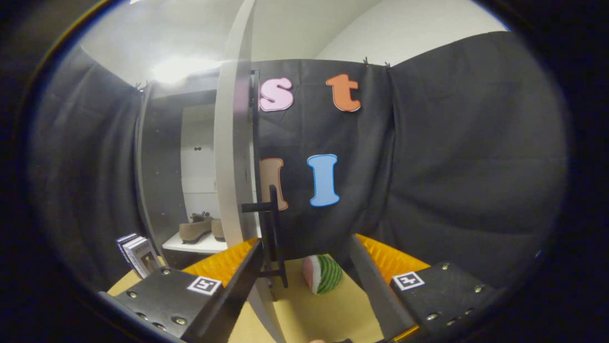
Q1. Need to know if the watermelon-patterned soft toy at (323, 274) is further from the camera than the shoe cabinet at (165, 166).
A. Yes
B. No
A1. A.

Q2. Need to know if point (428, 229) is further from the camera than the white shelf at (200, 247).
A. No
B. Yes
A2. B.

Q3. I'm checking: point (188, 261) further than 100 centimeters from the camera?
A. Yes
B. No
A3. B.

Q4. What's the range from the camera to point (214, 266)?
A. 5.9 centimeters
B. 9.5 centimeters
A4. B.

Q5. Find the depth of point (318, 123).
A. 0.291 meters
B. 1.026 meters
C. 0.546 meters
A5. B.

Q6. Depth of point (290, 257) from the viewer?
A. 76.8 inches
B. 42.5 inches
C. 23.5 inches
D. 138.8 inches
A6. B.

